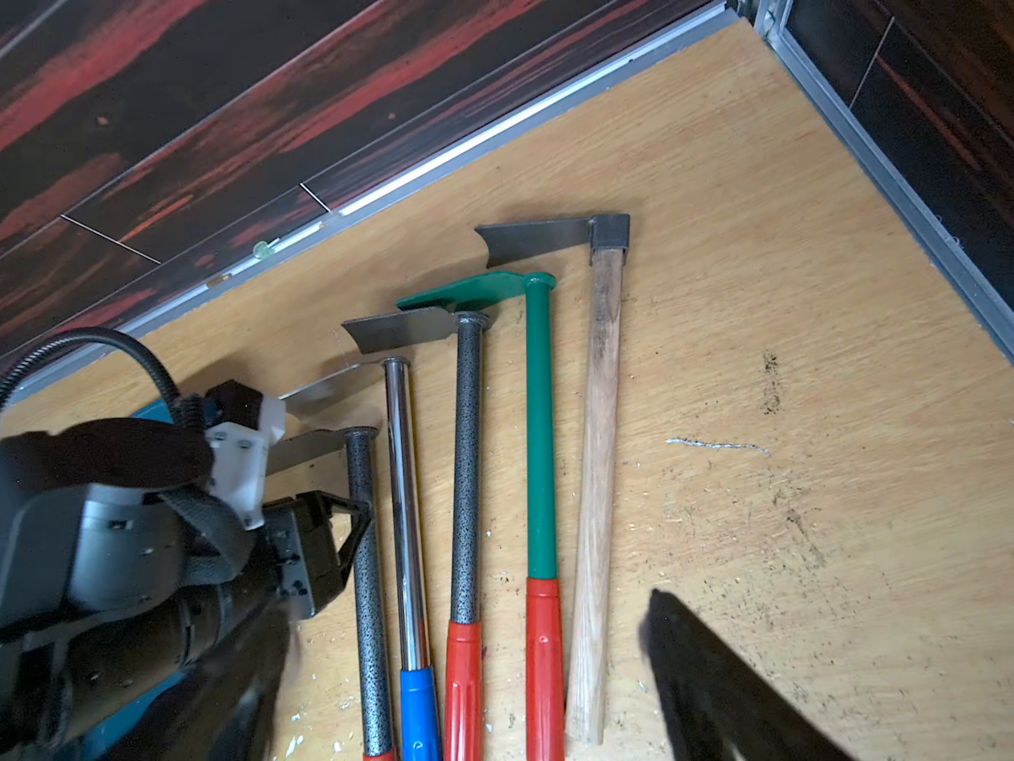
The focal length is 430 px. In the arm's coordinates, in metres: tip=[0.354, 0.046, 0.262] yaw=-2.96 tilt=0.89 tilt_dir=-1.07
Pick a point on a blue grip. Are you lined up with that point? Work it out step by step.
Blue grip: at (420, 711)
Going straight down, the gripper lands at: (576, 574)
Gap right in the image ~ -0.119 m
Gap up in the image ~ -0.089 m
Image right, in the arm's axes = (cos(yaw), sin(yaw)) = (cos(-2.96), sin(-2.96)) = (-0.984, -0.181)
Image up, in the arm's axes = (-sin(yaw), cos(yaw)) = (0.181, -0.984)
Move = gap right * image right + gap up * image up = -0.119 * (-0.984, -0.181) + (-0.089) * (0.181, -0.984) = (0.101, 0.109) m
Goal = tip + move = (0.354, 0.046) + (0.101, 0.109) = (0.455, 0.155) m
Length of the move = sqrt(0.101**2 + 0.109**2) = 0.149 m
Lined up (within 0.02 m)? 0.149 >= 0.02, so no
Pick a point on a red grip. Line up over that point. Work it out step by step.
Red grip: at (543, 648)
Going straight down, the gripper lands at: (576, 574)
Gap right in the image ~ -0.026 m
Gap up in the image ~ -0.044 m
Image right, in the arm's axes = (cos(yaw), sin(yaw)) = (cos(-2.96), sin(-2.96)) = (-0.984, -0.181)
Image up, in the arm's axes = (-sin(yaw), cos(yaw)) = (0.181, -0.984)
Move = gap right * image right + gap up * image up = -0.026 * (-0.984, -0.181) + (-0.044) * (0.181, -0.984) = (0.018, 0.048) m
Goal = tip + move = (0.354, 0.046) + (0.018, 0.048) = (0.372, 0.094) m
Length of the move = sqrt(0.018**2 + 0.048**2) = 0.051 m
Lined up to begin with (within 0.02 m)? 0.051 >= 0.02, so no
